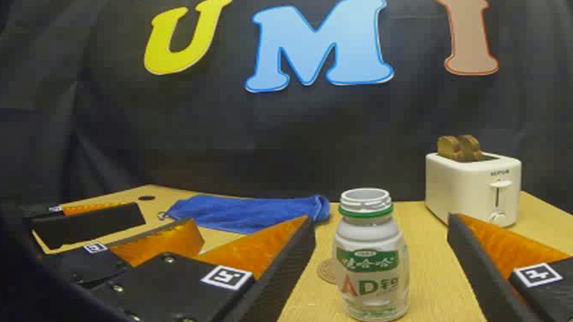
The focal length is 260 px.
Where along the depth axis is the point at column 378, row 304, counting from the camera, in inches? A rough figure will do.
7 in

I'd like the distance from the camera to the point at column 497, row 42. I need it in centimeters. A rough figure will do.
40 cm

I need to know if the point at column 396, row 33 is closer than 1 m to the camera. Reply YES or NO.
YES

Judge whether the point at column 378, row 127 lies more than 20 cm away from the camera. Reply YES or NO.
YES

